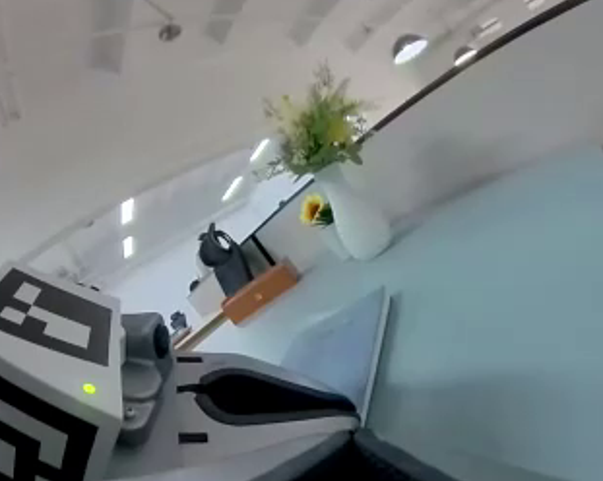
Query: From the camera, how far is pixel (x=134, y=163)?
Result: Approximately 2.80 m
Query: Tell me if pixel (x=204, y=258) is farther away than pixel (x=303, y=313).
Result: Yes
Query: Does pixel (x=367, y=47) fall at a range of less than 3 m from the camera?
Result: No
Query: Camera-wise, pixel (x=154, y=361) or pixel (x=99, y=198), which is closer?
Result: Pixel (x=154, y=361)
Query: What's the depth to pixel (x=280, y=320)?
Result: Approximately 0.58 m
